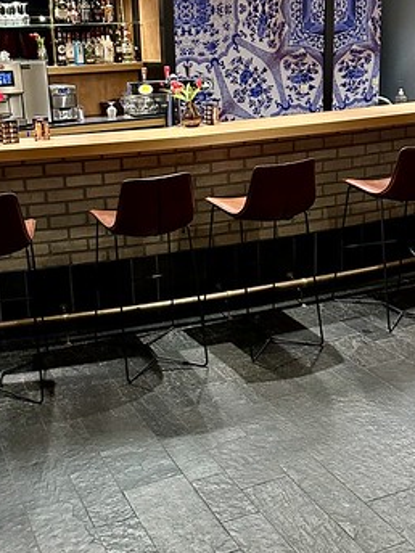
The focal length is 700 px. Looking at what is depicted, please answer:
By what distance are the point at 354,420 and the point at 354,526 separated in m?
0.75

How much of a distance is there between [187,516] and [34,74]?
217 inches

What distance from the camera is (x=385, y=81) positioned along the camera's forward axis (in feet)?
28.5

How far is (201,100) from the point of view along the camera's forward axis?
25.9ft

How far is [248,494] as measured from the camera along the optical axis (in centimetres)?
282

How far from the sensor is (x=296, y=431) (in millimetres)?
3247

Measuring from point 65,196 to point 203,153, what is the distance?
0.90 metres

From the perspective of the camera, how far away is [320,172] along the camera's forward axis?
4.74m

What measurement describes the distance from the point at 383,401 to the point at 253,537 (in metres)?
1.19

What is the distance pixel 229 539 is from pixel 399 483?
2.45 ft

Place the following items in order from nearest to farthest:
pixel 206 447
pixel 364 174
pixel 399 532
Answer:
pixel 399 532 → pixel 206 447 → pixel 364 174

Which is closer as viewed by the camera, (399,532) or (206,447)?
(399,532)

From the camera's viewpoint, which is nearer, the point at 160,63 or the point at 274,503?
the point at 274,503

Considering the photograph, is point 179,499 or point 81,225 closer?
point 179,499

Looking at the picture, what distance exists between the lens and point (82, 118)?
7669mm

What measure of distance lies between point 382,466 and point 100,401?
1351mm

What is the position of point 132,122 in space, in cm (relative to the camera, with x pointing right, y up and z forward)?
(-80, 164, 735)

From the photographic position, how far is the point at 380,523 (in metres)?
2.66

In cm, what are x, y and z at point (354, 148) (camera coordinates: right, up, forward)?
(100, 88, 482)

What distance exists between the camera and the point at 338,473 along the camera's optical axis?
2950 millimetres

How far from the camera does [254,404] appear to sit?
3.49 meters

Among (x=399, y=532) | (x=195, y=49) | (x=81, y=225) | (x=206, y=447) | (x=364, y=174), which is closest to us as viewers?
(x=399, y=532)

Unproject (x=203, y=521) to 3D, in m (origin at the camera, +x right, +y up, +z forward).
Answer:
(-0.02, -0.89, 2.66)
